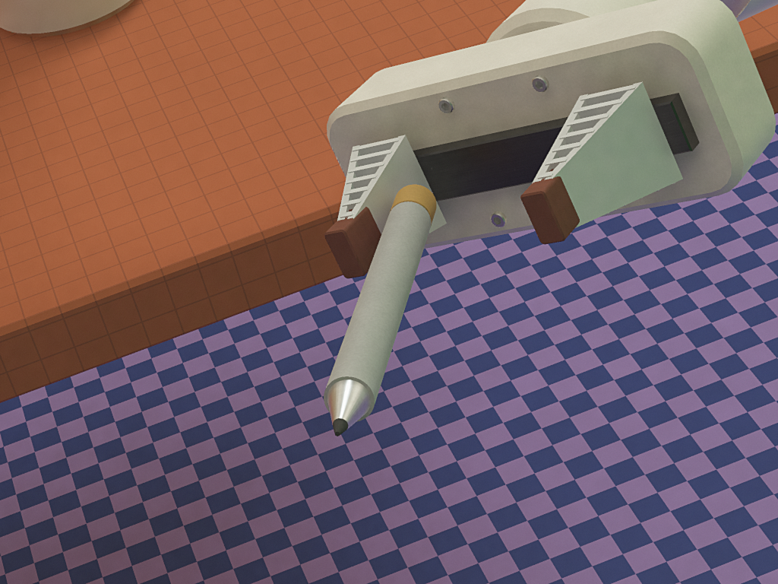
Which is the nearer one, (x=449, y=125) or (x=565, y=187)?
(x=565, y=187)

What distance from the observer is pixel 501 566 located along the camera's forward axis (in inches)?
74.05

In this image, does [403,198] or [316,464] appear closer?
[403,198]

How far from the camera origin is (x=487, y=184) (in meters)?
0.64

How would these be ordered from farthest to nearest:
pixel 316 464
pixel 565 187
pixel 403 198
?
pixel 316 464 > pixel 403 198 > pixel 565 187

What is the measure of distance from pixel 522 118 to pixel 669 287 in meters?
1.55

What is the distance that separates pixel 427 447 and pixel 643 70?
145.8 cm

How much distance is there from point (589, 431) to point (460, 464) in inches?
4.87

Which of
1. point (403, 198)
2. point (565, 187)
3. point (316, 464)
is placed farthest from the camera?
point (316, 464)

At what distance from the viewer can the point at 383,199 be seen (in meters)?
0.63

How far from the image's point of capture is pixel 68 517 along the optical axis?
2.08m

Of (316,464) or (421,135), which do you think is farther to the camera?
(316,464)

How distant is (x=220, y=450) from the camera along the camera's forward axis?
211.0cm

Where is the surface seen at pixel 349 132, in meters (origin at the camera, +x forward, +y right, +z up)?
(0.663, -0.012, 0.049)

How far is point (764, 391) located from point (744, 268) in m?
0.20

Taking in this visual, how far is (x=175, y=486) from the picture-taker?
2.08 metres

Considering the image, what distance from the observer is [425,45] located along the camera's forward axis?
0.87 m

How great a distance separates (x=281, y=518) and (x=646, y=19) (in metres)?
1.44

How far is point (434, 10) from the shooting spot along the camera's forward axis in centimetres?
89.5

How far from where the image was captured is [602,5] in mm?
643

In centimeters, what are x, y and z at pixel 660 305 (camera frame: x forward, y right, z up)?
(213.7, 26.9, -1.3)

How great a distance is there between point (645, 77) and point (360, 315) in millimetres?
112

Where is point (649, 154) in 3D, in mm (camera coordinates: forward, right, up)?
(595, 72, 38)
